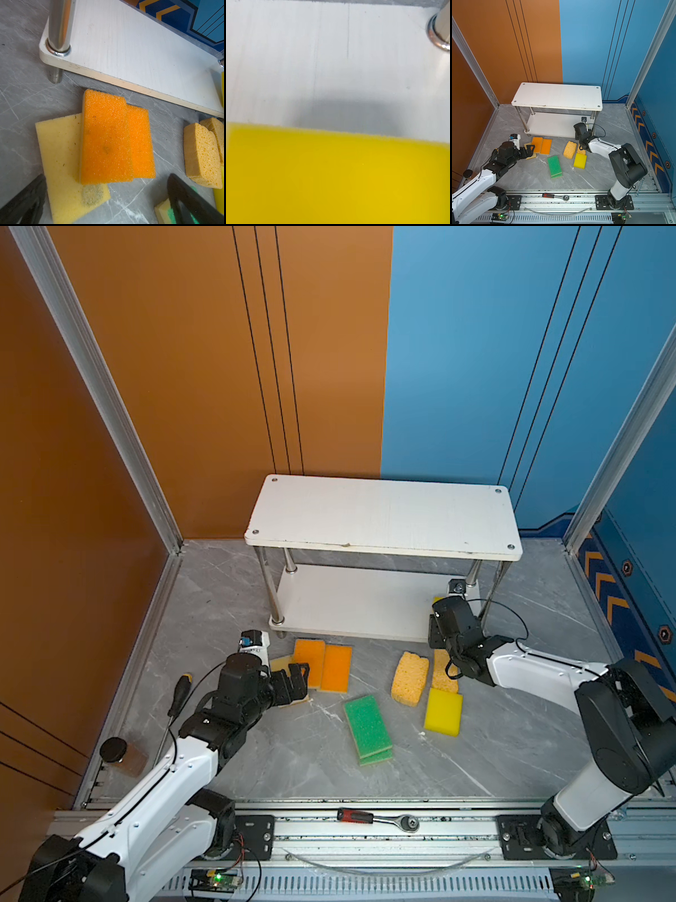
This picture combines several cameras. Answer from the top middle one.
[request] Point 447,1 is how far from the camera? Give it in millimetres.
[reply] 165 mm
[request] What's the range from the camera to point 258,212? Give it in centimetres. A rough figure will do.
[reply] 8 cm
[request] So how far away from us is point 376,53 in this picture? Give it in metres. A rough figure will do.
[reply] 0.17 m
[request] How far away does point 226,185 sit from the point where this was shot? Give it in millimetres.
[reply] 85 mm
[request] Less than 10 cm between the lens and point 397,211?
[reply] Yes
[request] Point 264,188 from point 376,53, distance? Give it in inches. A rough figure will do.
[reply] 4 in
